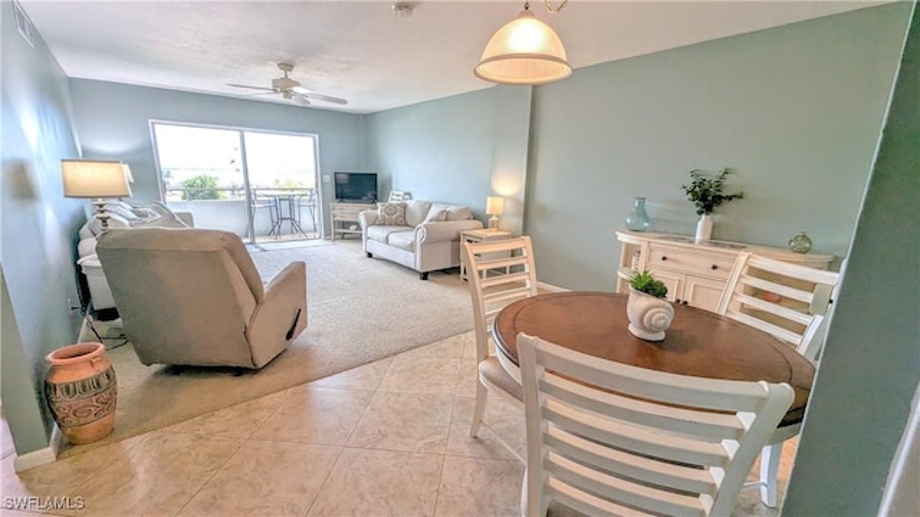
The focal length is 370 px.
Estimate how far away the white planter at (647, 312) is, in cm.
125.9
